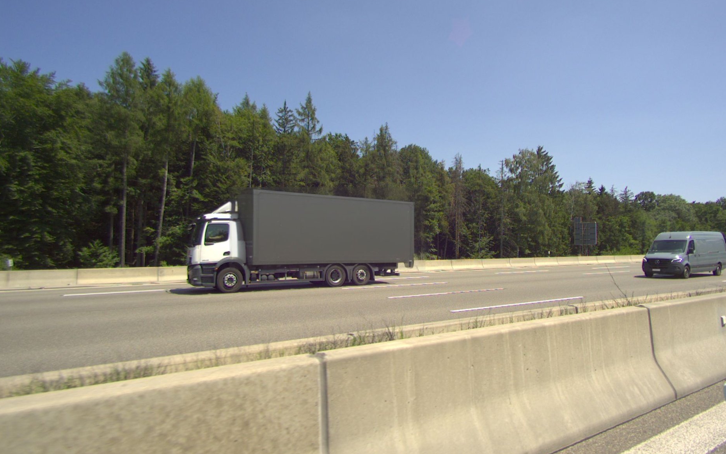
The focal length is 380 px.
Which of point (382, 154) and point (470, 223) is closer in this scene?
point (382, 154)

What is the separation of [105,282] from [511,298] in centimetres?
1891

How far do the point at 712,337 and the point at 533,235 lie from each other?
70173 millimetres

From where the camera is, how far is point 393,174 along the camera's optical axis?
5564 cm

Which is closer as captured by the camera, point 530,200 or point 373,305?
point 373,305

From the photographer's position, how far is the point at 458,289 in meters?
14.5

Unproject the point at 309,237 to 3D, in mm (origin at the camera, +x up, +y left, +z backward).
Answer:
(-455, 2312, -16863)

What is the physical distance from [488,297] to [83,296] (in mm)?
13760

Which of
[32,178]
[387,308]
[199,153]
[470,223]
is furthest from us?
[470,223]

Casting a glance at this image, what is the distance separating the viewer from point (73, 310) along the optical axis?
1041cm

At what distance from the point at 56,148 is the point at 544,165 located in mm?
78048

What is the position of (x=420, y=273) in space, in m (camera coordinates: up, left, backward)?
(-2.73, -3.48, -23.13)

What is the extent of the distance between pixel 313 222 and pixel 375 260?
368cm

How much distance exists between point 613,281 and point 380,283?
10370 millimetres

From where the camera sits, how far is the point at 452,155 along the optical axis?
7341 centimetres

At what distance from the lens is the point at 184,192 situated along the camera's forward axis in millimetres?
46746

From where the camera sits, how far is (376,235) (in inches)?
732

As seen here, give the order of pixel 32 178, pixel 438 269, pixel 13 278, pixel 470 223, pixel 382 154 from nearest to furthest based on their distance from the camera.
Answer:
pixel 13 278
pixel 438 269
pixel 32 178
pixel 382 154
pixel 470 223

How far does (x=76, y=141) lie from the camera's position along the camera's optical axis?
140ft

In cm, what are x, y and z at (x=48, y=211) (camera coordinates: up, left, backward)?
(161, 3437, -4265)

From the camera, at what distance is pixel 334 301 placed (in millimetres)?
11302

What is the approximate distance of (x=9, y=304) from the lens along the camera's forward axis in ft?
38.7

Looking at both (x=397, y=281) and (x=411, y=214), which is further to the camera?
(x=411, y=214)
